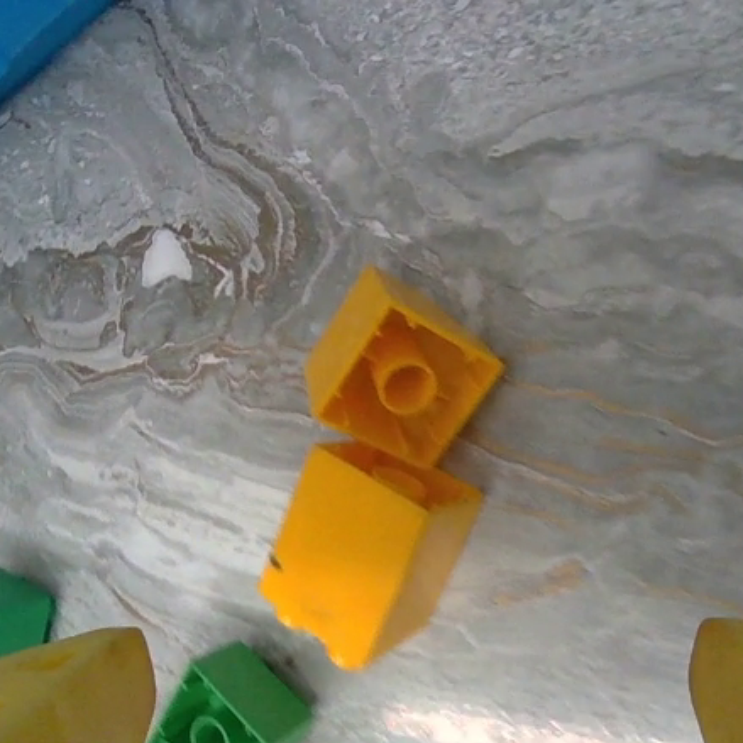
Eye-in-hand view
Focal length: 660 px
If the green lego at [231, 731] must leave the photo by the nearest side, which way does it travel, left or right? Left.
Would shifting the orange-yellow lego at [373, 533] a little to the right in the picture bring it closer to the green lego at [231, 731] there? No.
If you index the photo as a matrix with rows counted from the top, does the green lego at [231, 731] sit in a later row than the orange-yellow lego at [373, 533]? Yes.
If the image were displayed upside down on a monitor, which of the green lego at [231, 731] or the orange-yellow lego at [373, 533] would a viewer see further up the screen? The green lego.
